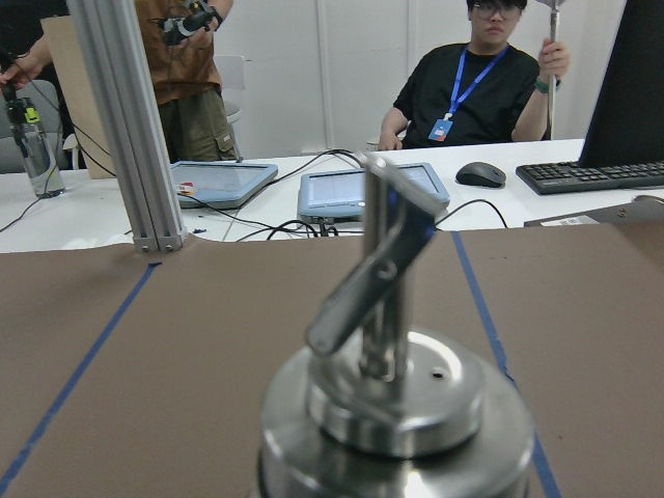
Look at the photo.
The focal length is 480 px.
how far away is the surface at (550, 341) from the camera in this shot
It's roughly 44.9cm from the lens.
Which is at a greater distance from the camera, the surface at (415, 465) or the surface at (297, 260)?
The surface at (297, 260) lies farther out.
Please estimate how far the surface at (550, 341) lies from the surface at (146, 197).
It's about 49.5cm.
What's the camera's distance to the surface at (633, 389)?
Close to 39.2cm.
Which one is deeper in the image, the surface at (226, 439) or the surface at (472, 49)?
The surface at (472, 49) is the farther one.
How far into the scene is the surface at (146, 197), counting from the camera?
Maybe 61.3cm.
Q: distance between the surface at (297, 260) and the surface at (226, 439)?
I get 27.4cm.
